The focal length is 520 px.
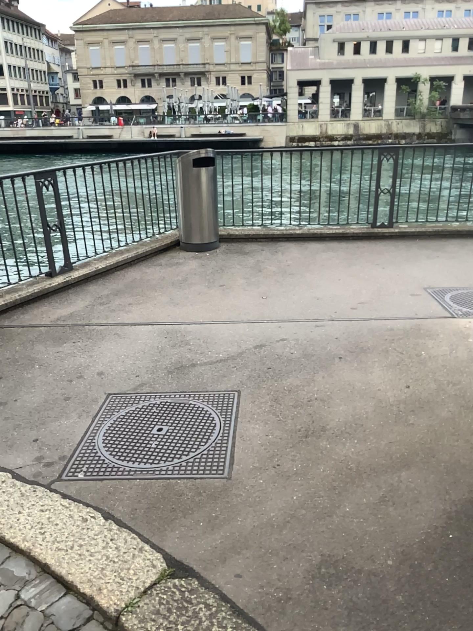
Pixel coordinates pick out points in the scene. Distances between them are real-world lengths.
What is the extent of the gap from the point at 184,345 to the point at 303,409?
3.99ft

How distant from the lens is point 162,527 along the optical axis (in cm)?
216

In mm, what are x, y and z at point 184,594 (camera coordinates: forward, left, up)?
(1852, 180, -1012)

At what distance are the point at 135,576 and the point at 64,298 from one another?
3392 mm

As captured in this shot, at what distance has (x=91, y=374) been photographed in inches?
138

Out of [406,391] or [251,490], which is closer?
[251,490]

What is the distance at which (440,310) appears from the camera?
13.8 feet

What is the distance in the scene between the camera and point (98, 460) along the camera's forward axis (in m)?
2.62

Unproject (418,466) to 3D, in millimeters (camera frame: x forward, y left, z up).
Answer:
(2412, -847, -727)

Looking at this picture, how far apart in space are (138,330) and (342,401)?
1.85 m

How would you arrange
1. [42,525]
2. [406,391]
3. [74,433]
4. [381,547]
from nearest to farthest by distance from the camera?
[381,547] < [42,525] < [74,433] < [406,391]

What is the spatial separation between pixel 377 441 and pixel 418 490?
399 millimetres

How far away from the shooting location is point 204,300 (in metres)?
4.74

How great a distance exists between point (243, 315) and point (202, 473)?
6.60ft

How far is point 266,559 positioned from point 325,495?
17.3 inches

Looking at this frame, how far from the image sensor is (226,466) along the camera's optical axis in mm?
2533

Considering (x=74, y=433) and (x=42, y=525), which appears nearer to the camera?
(x=42, y=525)

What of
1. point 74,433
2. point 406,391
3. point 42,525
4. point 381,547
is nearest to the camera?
point 381,547

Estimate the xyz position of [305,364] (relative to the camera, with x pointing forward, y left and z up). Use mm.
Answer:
(3465, -465, -373)

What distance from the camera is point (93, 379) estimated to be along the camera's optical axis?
345cm

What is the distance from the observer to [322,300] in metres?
4.60

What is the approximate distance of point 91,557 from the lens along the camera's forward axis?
2.03 meters
